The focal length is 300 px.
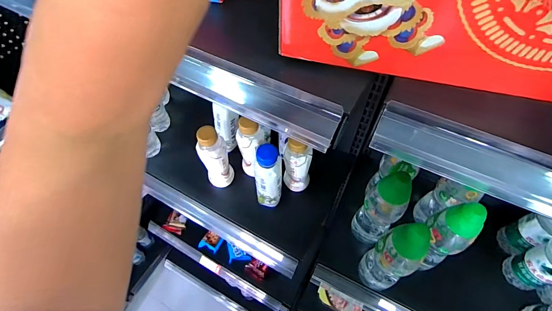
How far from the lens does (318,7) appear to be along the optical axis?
27.6 cm

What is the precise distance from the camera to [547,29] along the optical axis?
0.242 meters

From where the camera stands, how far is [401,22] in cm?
26.7

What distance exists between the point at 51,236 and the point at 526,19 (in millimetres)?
368

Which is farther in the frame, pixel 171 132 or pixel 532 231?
pixel 171 132

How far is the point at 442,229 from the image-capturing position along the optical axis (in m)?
0.480

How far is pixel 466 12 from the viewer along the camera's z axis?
0.246m

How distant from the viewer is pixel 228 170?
0.686 metres

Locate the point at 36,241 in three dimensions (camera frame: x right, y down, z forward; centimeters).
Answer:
(-12.7, 4.6, 15.6)

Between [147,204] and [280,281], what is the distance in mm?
648

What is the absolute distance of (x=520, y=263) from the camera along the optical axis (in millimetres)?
560

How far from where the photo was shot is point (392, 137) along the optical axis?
29.0cm

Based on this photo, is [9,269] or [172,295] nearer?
[9,269]

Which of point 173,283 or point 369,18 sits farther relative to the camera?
point 173,283

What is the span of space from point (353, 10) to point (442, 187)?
0.416 meters

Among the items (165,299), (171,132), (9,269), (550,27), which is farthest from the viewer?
(165,299)

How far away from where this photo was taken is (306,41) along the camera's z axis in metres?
0.307

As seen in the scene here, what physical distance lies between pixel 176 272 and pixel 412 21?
155.8cm

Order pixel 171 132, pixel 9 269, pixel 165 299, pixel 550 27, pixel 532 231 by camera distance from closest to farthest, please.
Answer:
1. pixel 9 269
2. pixel 550 27
3. pixel 532 231
4. pixel 171 132
5. pixel 165 299

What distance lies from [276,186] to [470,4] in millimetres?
440

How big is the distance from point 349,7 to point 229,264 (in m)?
1.073

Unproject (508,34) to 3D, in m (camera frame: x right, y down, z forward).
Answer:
(0.199, -0.103, 0.253)

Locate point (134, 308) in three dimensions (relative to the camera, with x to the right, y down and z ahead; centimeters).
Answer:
(-66.6, 71.9, 139.2)
